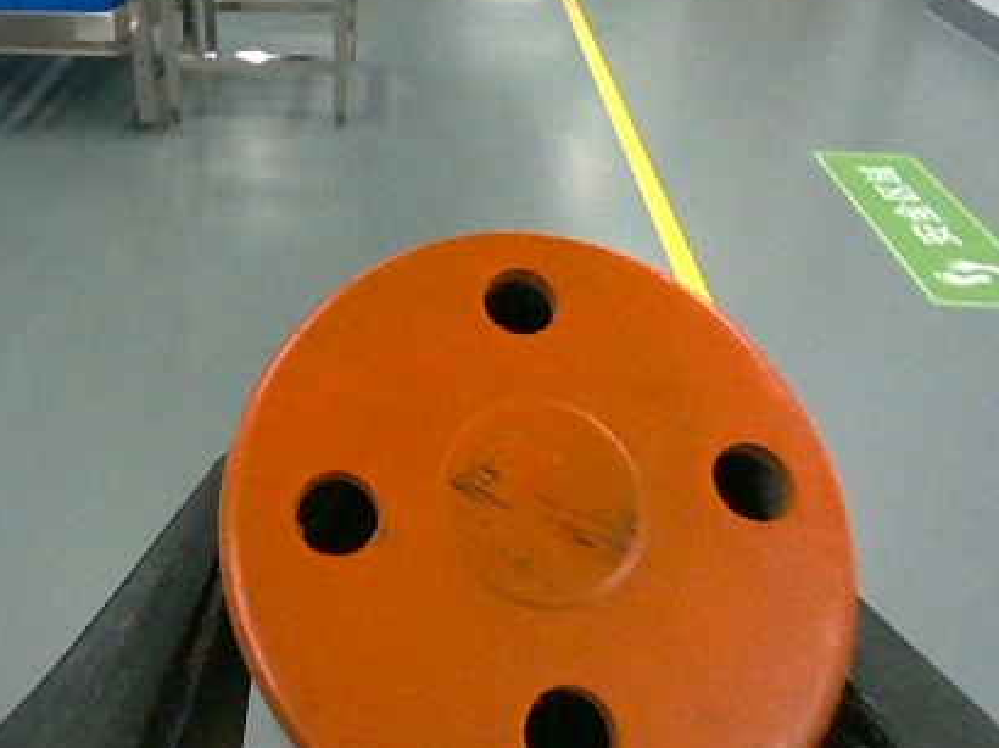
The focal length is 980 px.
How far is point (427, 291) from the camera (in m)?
0.072
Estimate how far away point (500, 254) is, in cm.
7.2
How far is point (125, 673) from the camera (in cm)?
6.5
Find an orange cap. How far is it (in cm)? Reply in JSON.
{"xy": [537, 546], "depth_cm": 6.6}
